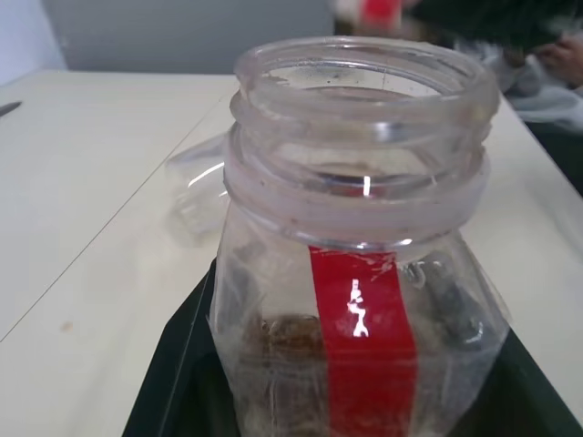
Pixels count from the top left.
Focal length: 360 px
From the lens, the point at (110, 257) is about 0.27 m away.
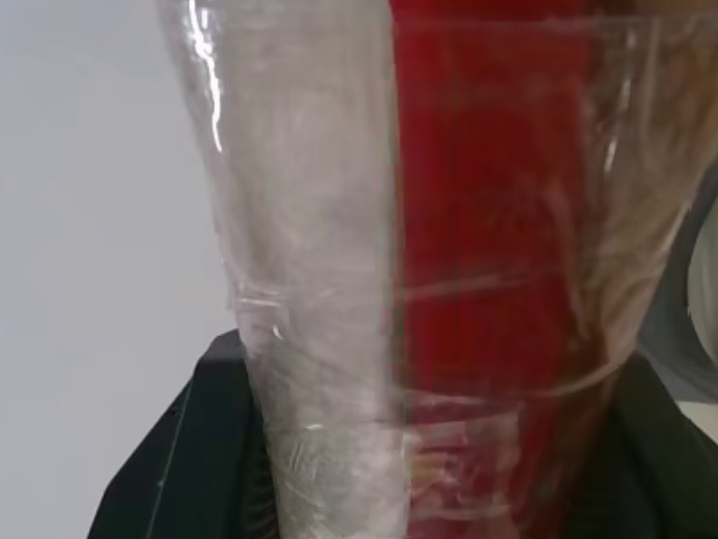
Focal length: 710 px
From the lens, the point at (609, 420) is about 0.07 m away.
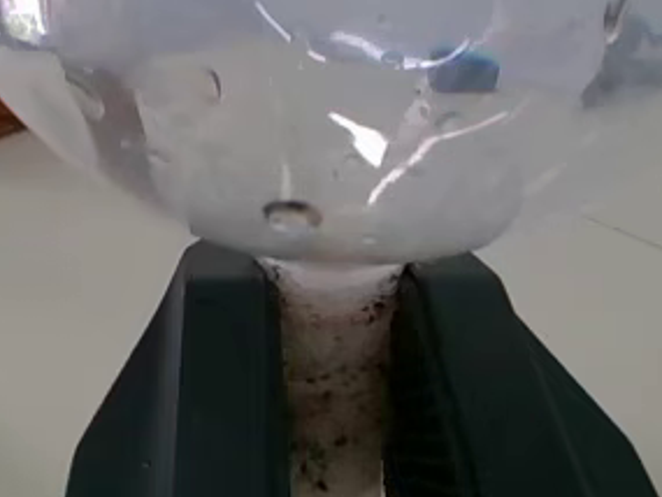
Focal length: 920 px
From the lens, the point at (103, 461) is about 0.06 m away.
